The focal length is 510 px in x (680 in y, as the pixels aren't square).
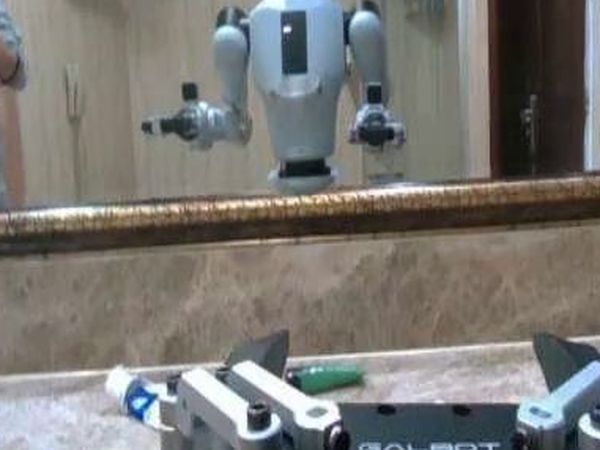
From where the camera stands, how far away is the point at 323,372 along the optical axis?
0.654 meters

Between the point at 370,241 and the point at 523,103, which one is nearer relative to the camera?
the point at 370,241

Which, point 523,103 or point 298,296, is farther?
point 523,103

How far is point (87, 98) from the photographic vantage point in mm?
2548

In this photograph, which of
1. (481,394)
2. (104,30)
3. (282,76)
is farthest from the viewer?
(104,30)

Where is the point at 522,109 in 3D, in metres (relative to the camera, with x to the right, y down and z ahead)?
(0.746, -0.290, 1.608)

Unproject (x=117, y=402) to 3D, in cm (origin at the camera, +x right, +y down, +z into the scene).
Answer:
(-22.3, 16.5, 70.0)

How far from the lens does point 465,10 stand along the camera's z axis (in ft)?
6.349

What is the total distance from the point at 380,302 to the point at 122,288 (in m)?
0.358

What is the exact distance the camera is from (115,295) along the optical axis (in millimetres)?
765

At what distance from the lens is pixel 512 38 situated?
158.8 cm

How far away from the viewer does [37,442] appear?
0.649 m

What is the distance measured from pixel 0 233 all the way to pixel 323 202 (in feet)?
1.425

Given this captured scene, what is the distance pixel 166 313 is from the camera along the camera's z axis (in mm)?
759

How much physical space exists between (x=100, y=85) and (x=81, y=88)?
0.146 meters

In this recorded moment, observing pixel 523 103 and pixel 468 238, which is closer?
pixel 468 238

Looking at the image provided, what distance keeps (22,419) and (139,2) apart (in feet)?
8.268

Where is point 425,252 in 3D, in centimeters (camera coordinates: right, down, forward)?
(17.6, 2.9, 69.5)

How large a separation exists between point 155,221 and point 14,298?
218mm

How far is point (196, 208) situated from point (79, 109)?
2.010 meters

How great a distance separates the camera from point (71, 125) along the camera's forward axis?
2.444 meters

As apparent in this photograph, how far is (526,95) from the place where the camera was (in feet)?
5.236

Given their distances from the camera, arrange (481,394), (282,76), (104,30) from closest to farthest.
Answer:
(481,394), (282,76), (104,30)
